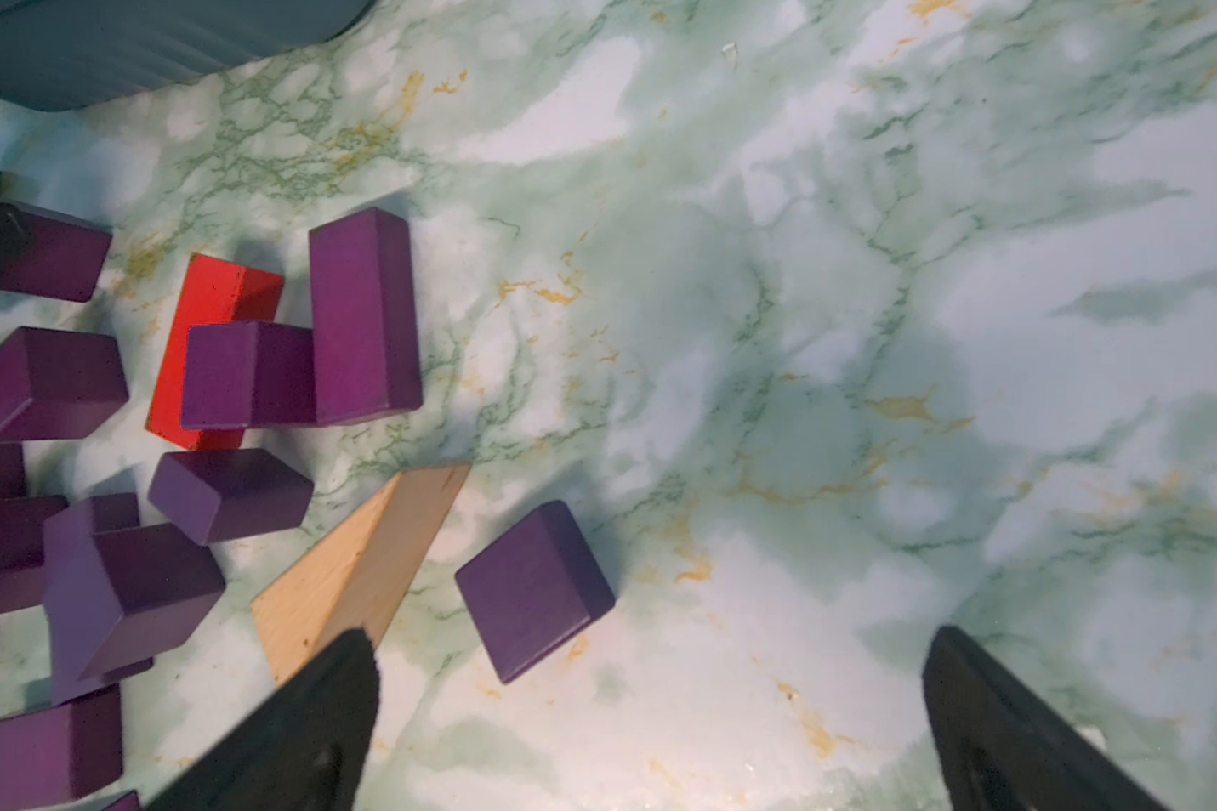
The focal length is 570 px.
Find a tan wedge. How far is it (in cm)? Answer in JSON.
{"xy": [361, 570], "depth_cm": 14.5}
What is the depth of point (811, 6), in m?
0.154
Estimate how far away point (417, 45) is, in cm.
19.7
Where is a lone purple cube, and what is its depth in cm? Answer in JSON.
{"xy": [533, 600], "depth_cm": 14.0}
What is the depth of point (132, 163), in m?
0.241
